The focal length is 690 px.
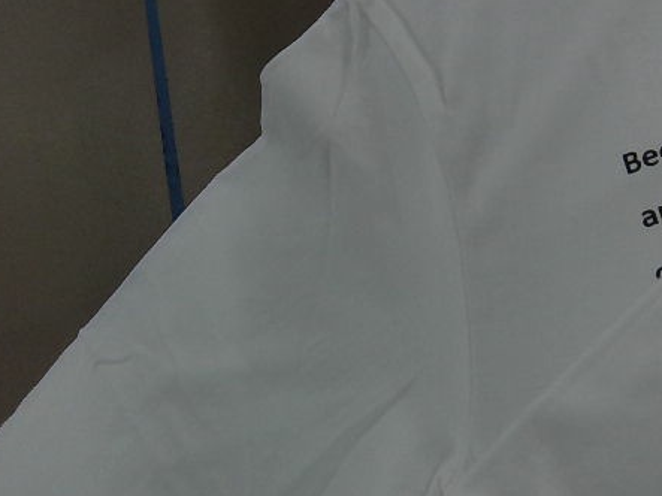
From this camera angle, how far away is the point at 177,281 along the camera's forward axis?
40.1 cm

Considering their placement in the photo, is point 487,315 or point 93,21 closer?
point 487,315

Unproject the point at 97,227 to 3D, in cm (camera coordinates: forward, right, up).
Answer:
(44.8, -14.6, 1.3)

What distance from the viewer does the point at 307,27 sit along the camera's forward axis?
0.38 m

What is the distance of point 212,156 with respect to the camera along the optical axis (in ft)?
1.32

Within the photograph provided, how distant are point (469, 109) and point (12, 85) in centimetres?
36.5

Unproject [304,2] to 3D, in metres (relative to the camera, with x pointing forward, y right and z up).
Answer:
(0.380, -0.014, 0.133)

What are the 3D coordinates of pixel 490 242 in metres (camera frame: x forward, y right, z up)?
(0.298, 0.070, 0.002)

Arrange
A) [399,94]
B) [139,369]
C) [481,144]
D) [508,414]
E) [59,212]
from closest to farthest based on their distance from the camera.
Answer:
[508,414]
[481,144]
[399,94]
[139,369]
[59,212]

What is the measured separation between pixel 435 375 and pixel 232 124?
18.7cm

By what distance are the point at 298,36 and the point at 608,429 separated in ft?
0.85

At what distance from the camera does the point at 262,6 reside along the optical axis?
0.40m

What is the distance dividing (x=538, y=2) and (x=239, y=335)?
220mm

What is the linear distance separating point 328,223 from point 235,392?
102 mm

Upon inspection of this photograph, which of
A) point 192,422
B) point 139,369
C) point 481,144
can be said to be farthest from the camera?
point 139,369

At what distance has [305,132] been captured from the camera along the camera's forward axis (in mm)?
363

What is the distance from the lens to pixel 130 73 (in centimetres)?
45.2

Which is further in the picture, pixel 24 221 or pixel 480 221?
pixel 24 221

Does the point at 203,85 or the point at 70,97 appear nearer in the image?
the point at 203,85

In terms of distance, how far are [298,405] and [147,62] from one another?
240 millimetres

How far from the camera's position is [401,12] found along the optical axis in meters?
0.34

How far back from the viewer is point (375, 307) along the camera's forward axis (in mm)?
326

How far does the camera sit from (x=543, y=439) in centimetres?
22.6
